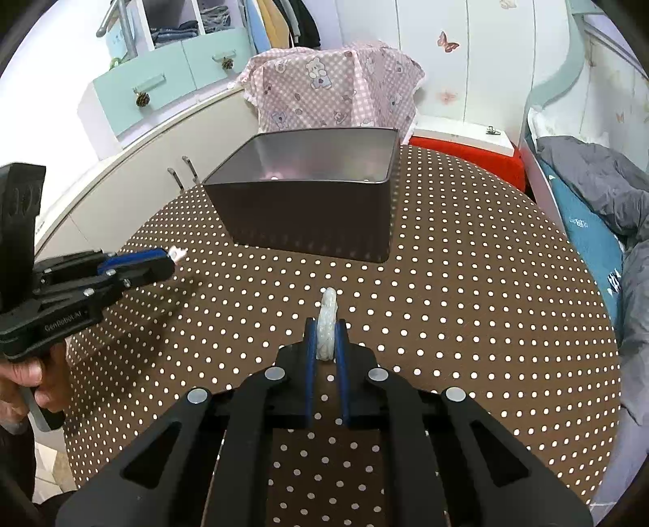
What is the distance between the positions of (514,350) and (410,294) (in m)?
0.082

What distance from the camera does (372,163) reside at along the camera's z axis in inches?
8.23

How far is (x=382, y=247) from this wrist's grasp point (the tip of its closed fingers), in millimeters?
72

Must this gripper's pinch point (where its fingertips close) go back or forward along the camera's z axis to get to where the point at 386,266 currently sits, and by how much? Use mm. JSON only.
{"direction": "forward", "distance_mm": 47}

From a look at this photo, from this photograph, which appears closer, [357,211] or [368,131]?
[357,211]

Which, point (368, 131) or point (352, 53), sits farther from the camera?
point (352, 53)

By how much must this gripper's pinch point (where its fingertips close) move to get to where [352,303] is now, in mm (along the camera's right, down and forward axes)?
(18, -12, 33)

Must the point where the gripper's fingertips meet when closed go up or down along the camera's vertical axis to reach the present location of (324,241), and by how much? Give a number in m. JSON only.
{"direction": "up", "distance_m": 0.053}

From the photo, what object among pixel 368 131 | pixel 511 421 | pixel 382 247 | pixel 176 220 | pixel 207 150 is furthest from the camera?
pixel 207 150

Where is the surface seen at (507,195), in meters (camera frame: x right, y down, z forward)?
(0.192, -0.072, 0.202)

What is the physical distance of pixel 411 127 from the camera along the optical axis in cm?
107.5

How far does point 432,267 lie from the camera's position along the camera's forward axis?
0.168 meters

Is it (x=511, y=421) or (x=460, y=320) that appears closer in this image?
(x=511, y=421)

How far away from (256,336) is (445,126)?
1.390 metres

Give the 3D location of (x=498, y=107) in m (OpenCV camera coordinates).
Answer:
(0.988, -0.887, 0.942)

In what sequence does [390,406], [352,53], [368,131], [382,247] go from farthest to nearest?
[352,53]
[368,131]
[382,247]
[390,406]

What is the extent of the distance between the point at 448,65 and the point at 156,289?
61.84 inches

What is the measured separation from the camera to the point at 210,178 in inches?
7.08

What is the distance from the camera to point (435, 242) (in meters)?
0.183

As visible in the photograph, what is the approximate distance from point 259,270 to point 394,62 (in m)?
1.157

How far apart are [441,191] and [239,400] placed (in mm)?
240

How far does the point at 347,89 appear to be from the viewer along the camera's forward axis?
0.695 meters

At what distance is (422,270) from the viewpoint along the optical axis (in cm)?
16.8

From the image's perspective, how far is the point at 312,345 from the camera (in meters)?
0.095

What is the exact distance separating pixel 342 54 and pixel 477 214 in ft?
2.519

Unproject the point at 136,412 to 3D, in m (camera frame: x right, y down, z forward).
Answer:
(-0.139, 0.110, 0.123)

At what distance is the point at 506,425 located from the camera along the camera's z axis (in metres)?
0.090
